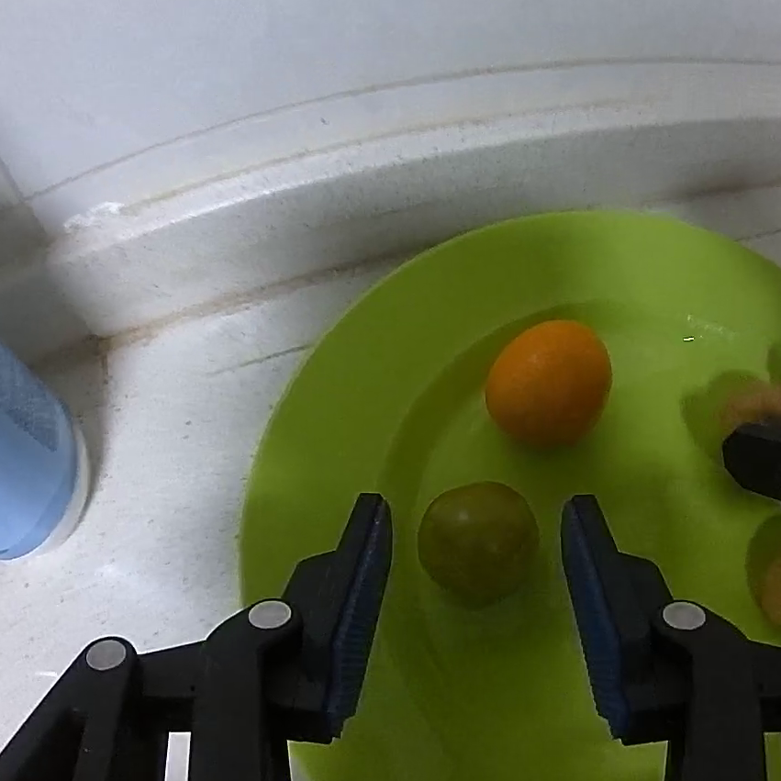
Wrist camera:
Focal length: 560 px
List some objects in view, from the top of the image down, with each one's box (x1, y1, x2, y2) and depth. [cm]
- orange fruit: [485, 319, 612, 448]; 14.3 cm
- green fruit: [418, 482, 540, 607]; 12.5 cm

